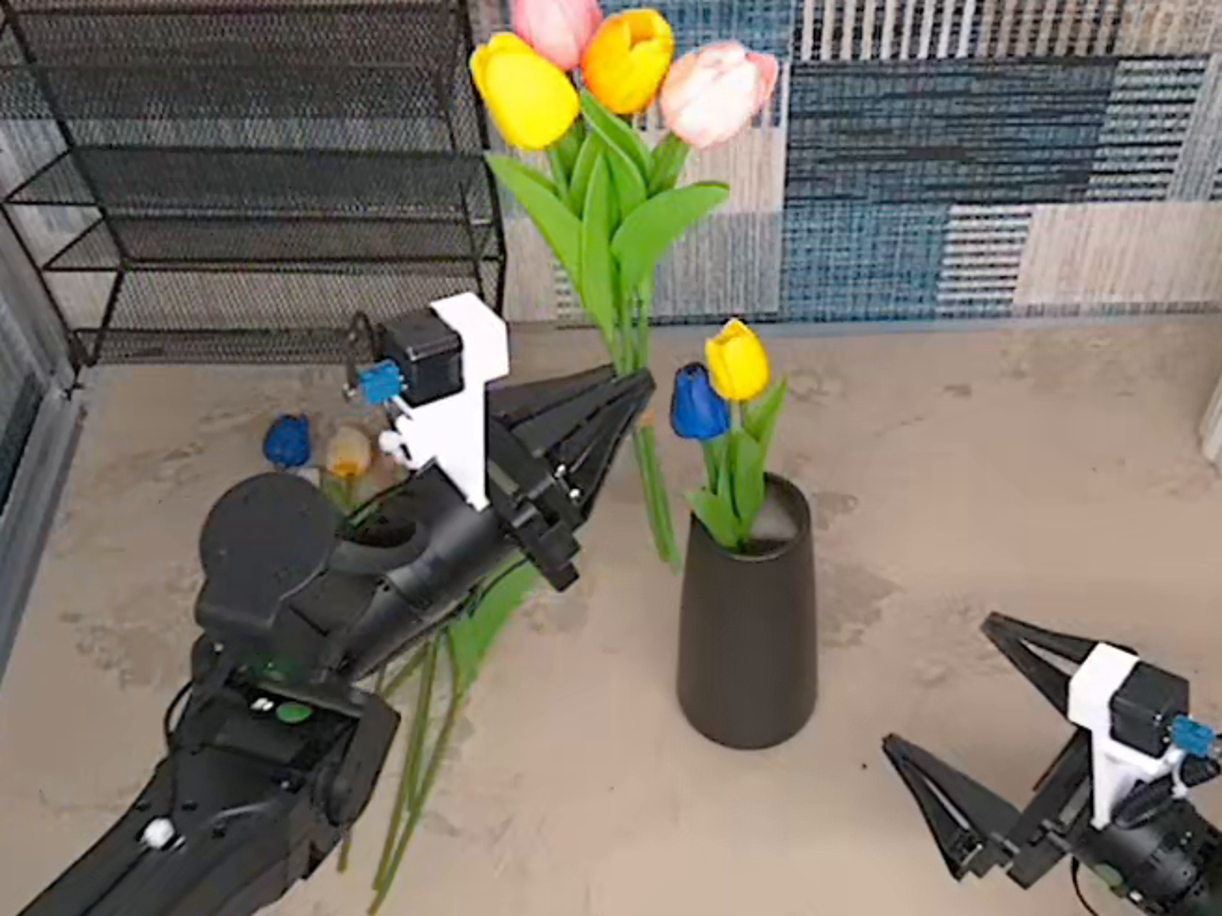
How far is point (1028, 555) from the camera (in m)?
1.082
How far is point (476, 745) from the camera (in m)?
0.989
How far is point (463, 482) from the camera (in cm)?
63.5
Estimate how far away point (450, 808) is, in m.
0.958
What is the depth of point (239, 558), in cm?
57.0
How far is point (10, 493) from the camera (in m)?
1.184
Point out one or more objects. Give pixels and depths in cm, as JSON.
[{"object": "black tapered vase", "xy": [747, 627], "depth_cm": 91.3}]
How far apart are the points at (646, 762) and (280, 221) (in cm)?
54.8
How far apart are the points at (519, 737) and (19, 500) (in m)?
0.506
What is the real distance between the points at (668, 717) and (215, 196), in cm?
56.7
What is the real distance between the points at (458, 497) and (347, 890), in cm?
39.6
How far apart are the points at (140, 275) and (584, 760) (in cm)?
57.4
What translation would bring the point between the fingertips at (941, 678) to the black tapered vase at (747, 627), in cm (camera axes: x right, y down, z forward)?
-9.8, -1.0, 15.4
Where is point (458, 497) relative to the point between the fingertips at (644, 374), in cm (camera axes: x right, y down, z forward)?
-8.4, 5.9, -4.5
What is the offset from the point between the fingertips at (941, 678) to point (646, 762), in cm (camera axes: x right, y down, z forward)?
-16.4, 8.9, 21.2
